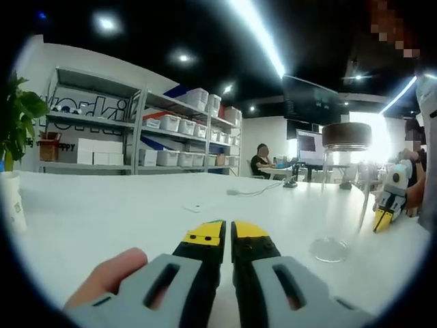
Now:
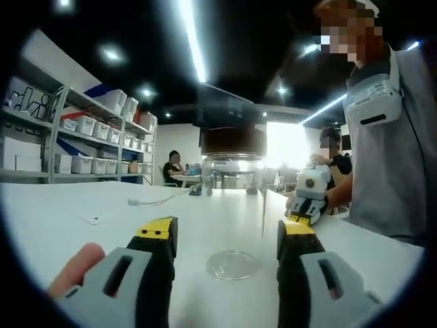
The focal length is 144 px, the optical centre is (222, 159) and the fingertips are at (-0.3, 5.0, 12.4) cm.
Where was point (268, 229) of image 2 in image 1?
[366, 219]
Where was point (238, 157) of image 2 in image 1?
[352, 148]
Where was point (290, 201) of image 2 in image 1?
[378, 195]
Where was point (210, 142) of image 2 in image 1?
[329, 134]
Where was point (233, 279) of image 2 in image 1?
[331, 261]
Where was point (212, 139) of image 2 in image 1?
[331, 131]
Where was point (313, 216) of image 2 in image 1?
[395, 211]
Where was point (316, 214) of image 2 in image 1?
[397, 211]
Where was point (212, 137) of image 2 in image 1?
[331, 129]
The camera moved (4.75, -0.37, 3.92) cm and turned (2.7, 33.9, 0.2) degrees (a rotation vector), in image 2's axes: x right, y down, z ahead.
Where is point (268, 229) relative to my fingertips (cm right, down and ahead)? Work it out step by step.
Same point in image 1: (366, 219)
Lens distortion: too large to triangulate
Depth by eye ≈ 30.2 cm
Right of the camera ≈ 10.9 cm
Down from the camera ≈ 16.5 cm
From the fingertips = (right, down, depth) − fingertips = (10.9, 16.5, 30.2) − (-0.3, 5.0, 12.4) = (11.2, 11.5, 17.8) cm
If I closed now, would that point be between the fingertips? no
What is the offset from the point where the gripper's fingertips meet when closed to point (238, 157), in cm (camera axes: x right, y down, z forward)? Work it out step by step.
Same point in image 1: (352, 148)
Lens distortion: too large to triangulate
Depth by eye ≈ 14.7 cm
Right of the camera = (x − centre x) × depth ÷ focal length = (238 − 222) × 14.7 ÷ 144 = 1.6 cm
Down from the camera = (y − centre y) × depth ÷ focal length = (157 − 159) × 14.7 ÷ 144 = -0.2 cm
From the fingertips = (right, down, depth) − fingertips = (1.6, -0.2, 14.7) − (-0.3, 5.0, 12.4) = (1.9, -5.2, 2.3) cm
If I closed now, would that point be between the fingertips? no
